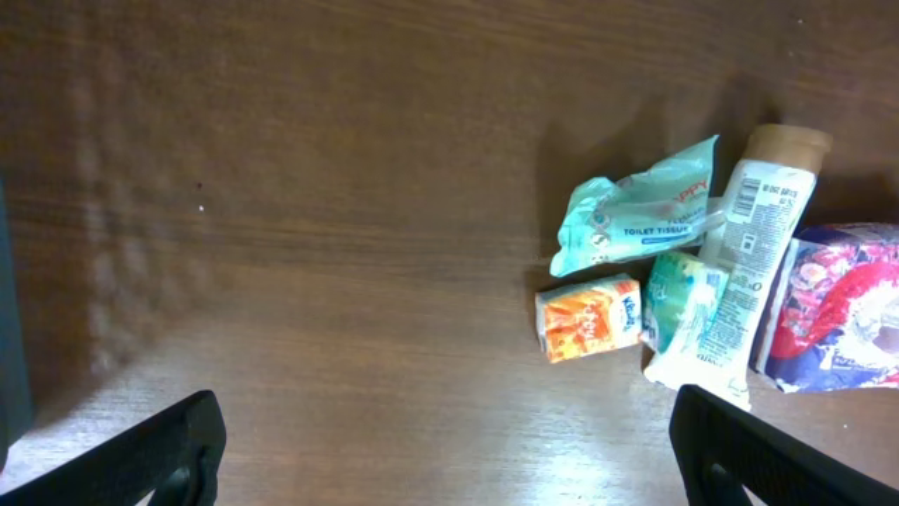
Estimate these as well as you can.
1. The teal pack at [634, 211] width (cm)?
Somewhere near 5.7 cm.
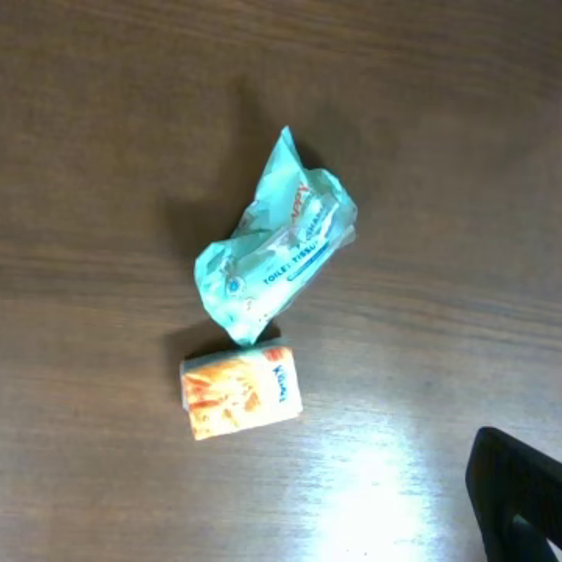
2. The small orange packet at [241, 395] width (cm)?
Somewhere near 7.7 cm.
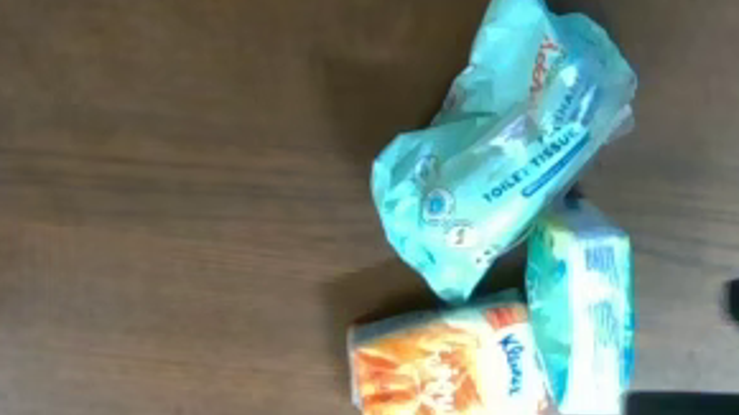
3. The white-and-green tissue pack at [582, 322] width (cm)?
Somewhere near 4.1 cm.
